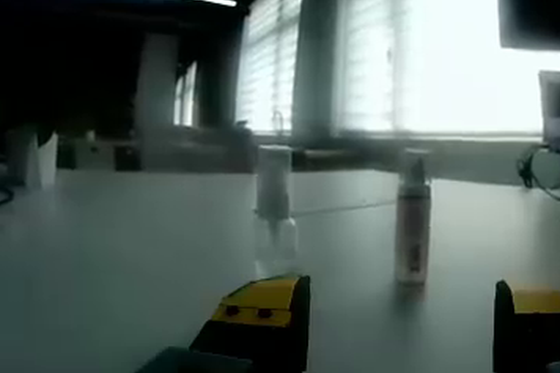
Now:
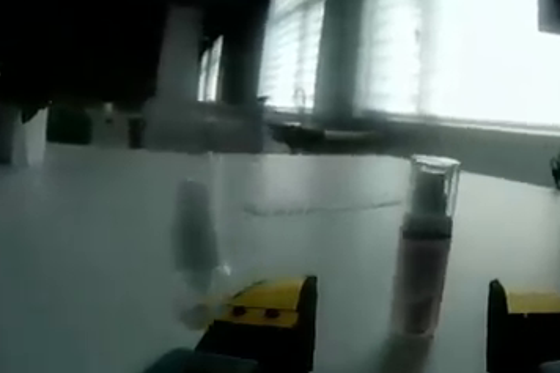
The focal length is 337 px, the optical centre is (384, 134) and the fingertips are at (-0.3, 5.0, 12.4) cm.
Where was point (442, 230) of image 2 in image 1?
[426, 194]
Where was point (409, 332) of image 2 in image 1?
[407, 274]
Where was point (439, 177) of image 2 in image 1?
[422, 156]
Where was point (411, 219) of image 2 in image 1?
[405, 190]
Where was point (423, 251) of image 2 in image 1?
[414, 211]
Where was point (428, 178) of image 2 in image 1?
[414, 158]
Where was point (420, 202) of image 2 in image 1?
[411, 173]
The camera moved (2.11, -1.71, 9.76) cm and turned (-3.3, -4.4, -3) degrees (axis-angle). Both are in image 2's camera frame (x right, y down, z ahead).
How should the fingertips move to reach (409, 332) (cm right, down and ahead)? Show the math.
Same point in image 1: (407, 274)
Lens distortion: too large to triangulate
Depth by eye ~ 18.3 cm
Right of the camera ~ 1.6 cm
Down from the camera ~ 12.4 cm
From the fingertips = (right, down, depth) - fingertips = (1.6, 12.4, 18.3) - (-0.3, 5.0, 12.4) = (1.9, 7.4, 5.9) cm
If I closed now, would that point be between the fingertips? no
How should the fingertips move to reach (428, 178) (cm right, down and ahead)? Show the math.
Same point in image 1: (414, 158)
Lens distortion: small
Corrected for the turn = (414, 158) rotated by (3.3, 4.4, 3) degrees = (439, 141)
Shift in y = 141 - 178 = -37 px
Pixels from centre = 141 - 134 = 7 px
Depth = (focal length * move down - pixels from centre * move ahead) / shift = (337 * (-1.71) - 7 * 9.76) / (-37) = (-576.27 - 68.32) / (-37) = -644.59 / (-37) = 17.4 cm
Right of the camera = (x - centre x) * depth / focal length = (428 - 384) * 17.4 / 337 = 2.3 cm
Down from the camera = (y - centre y) * depth / focal length = (178 - 134) * 17.4 / 337 = 2.3 cm
From the fingertips = (right, down, depth) - fingertips = (2.3, 2.3, 17.4) - (-0.3, 5.0, 12.4) = (2.6, -2.7, 5.0) cm
If I closed now, would that point be between the fingertips? no
